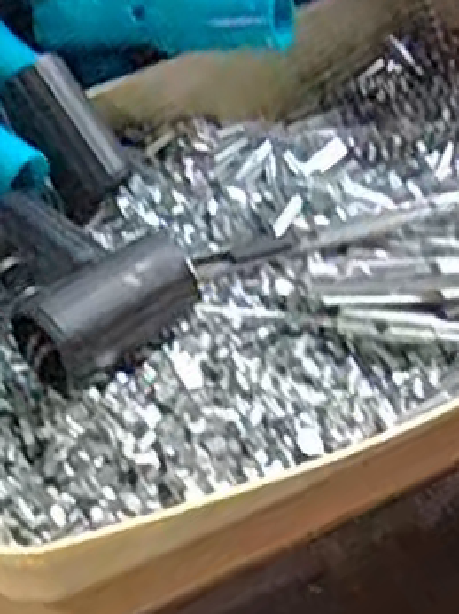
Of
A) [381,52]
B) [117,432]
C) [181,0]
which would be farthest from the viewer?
[381,52]

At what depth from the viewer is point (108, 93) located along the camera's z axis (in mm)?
508

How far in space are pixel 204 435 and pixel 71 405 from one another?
48 mm

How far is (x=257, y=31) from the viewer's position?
47.1cm

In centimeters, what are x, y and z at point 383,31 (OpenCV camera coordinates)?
(7.7, -13.7, 55.4)

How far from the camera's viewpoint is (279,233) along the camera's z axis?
1.470 feet

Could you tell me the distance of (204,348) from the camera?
398 millimetres

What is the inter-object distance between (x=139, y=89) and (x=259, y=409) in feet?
0.656

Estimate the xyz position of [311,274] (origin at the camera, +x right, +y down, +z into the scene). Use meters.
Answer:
(0.032, -0.012, 0.424)

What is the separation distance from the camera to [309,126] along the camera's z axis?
0.523 m

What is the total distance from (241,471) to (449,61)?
25.3 centimetres

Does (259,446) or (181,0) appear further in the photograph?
(181,0)

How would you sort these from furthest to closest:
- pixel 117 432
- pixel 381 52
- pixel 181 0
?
pixel 381 52
pixel 181 0
pixel 117 432

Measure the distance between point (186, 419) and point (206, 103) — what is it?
8.32 inches

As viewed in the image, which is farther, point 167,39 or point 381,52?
point 381,52

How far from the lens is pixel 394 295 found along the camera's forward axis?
0.407 meters

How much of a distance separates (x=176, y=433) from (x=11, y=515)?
0.205 ft

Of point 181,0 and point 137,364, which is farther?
point 181,0

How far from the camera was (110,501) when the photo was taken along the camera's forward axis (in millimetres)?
355

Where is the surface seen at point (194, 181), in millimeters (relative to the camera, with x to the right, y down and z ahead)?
(-16, -56, 490)

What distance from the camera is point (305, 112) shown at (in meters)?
0.534

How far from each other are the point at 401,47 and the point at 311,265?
16.6cm

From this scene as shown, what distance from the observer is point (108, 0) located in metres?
0.494
